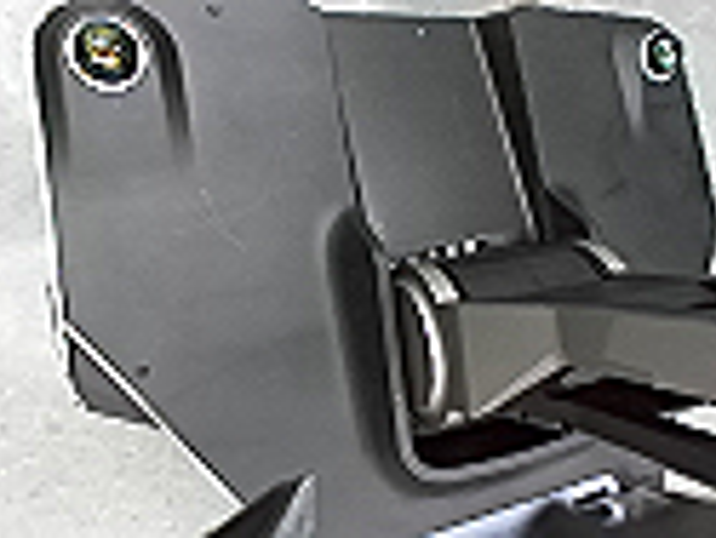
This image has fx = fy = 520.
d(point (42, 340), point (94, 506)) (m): 0.22
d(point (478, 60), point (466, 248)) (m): 0.21
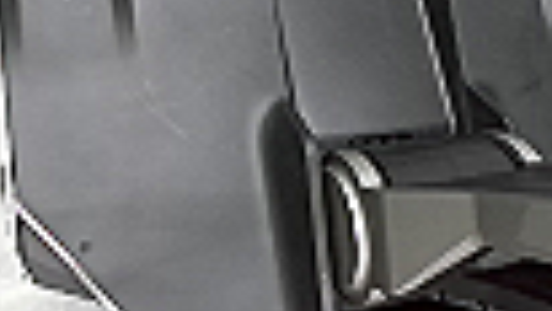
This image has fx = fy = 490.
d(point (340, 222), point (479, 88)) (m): 0.24
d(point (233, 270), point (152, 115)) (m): 0.14
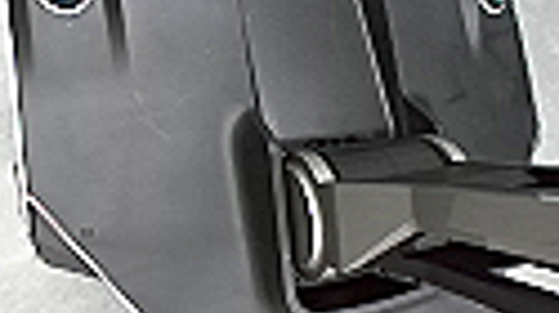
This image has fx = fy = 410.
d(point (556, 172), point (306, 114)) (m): 0.27
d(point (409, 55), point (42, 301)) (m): 0.66
